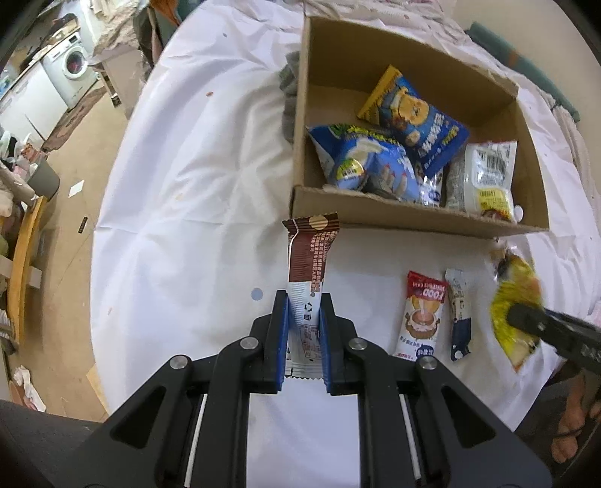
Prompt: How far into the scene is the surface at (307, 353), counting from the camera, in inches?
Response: roughly 4.2 in

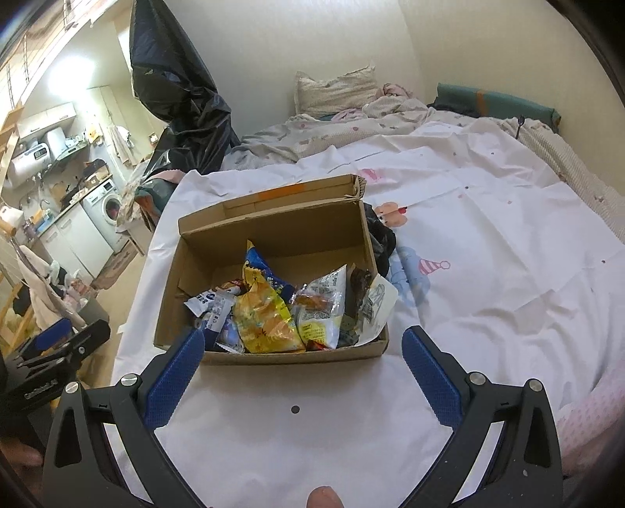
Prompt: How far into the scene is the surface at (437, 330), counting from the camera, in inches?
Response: roughly 10.3 in

